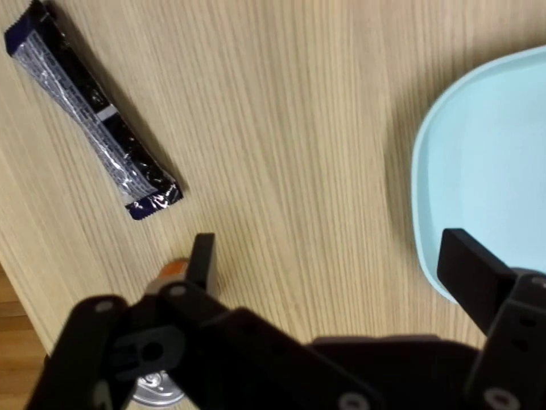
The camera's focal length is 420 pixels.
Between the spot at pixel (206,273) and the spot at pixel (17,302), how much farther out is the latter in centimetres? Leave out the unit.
122.5
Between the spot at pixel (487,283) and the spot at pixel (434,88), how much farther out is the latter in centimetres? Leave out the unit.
15.4
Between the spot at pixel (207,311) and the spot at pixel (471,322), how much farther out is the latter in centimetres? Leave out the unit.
25.8
